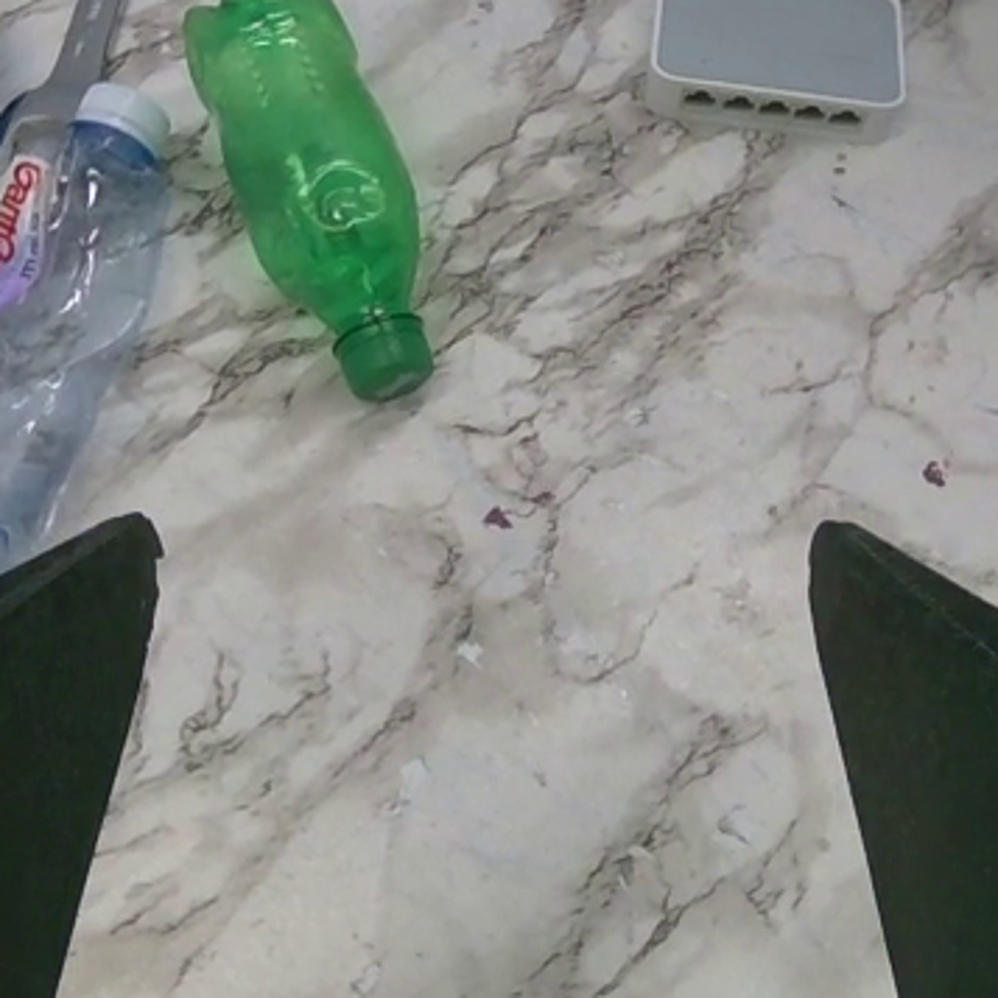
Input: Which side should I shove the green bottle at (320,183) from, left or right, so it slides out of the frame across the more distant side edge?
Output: Left.
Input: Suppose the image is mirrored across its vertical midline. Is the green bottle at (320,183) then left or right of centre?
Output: Right.
